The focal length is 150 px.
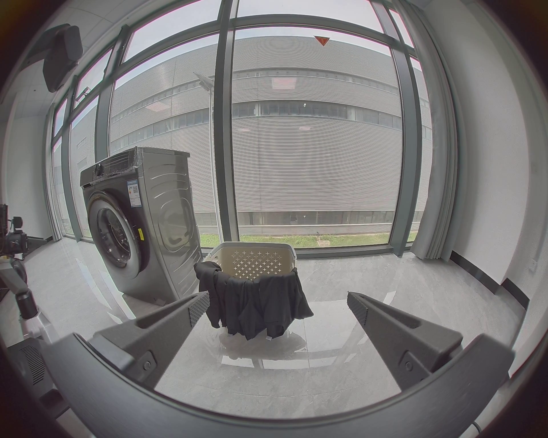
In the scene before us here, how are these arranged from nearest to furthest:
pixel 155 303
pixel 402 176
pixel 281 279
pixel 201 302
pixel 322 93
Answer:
1. pixel 201 302
2. pixel 281 279
3. pixel 155 303
4. pixel 322 93
5. pixel 402 176

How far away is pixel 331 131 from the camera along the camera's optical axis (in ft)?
3.085

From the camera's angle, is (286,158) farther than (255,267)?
Yes

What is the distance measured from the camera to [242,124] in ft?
3.076

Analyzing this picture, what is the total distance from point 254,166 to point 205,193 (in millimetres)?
439

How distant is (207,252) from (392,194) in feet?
5.505

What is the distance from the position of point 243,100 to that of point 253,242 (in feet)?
3.231

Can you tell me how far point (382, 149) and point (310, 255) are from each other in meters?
1.046

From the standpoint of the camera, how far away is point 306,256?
3.852ft

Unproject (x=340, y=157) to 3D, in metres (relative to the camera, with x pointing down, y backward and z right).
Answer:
(-0.456, -1.000, 0.495)

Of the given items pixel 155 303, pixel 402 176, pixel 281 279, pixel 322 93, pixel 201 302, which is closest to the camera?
pixel 201 302

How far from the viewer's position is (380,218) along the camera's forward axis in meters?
1.143

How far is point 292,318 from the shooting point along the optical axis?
1.754 feet

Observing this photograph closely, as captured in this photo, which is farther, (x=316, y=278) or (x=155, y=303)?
(x=316, y=278)

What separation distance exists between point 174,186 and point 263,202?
0.624 metres

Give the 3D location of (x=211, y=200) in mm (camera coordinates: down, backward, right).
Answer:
(-142, -1112, -489)

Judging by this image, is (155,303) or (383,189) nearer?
(155,303)

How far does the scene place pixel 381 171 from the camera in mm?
1018

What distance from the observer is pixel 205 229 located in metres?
1.193

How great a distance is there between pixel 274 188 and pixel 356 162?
66.4 cm

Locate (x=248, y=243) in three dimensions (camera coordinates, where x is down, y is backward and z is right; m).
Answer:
(0.125, -0.726, -0.129)

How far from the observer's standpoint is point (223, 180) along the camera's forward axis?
922 millimetres

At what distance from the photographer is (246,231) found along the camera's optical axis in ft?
3.923
